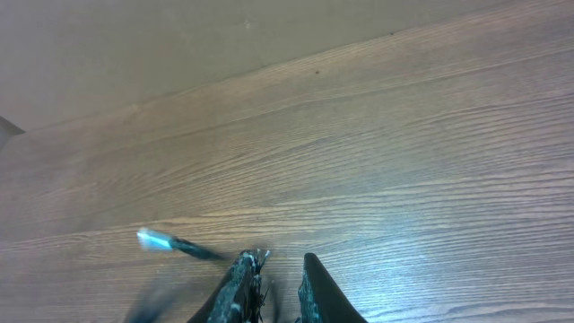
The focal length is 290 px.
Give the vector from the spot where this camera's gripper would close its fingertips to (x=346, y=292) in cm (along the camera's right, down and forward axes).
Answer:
(8.1, 13.8, 28.3)

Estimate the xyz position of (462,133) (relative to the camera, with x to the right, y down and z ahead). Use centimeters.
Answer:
(27.8, -4.2, 45.1)

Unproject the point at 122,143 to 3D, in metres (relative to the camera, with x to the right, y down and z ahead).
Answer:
(-0.401, -0.042, 0.716)

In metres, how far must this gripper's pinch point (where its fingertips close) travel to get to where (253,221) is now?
0.394

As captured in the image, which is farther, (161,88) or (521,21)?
(161,88)

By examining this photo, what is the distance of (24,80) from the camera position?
0.742 m

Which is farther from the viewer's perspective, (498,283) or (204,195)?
(204,195)

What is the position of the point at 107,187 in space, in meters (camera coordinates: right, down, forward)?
(-0.392, 0.062, 0.638)

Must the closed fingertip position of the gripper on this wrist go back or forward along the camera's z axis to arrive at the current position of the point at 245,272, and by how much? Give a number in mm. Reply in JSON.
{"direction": "back", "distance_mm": 18}

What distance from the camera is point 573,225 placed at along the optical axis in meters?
0.343

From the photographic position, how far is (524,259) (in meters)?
0.339

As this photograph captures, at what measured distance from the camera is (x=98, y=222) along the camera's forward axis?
587 millimetres

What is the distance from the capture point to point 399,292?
35.9 cm

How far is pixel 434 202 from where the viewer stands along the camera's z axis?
407 millimetres

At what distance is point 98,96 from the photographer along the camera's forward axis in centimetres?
78.5

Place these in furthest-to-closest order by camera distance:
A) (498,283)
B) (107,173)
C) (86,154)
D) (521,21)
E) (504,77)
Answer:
(86,154), (107,173), (521,21), (504,77), (498,283)

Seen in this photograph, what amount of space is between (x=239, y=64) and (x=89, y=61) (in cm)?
36.1

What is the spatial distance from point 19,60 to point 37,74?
0.044 meters

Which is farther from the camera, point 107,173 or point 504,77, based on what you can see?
point 107,173

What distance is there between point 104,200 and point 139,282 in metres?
0.231

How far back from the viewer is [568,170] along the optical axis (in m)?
0.377

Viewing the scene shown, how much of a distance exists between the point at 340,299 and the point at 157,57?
0.750 meters

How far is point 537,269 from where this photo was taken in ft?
1.083

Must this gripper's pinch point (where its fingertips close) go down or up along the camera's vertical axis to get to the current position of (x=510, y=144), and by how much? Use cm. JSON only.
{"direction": "up", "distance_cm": 5.8}

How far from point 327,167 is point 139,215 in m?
0.376

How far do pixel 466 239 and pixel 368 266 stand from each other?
129 millimetres

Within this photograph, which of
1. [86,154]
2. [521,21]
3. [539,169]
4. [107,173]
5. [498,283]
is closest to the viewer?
[498,283]
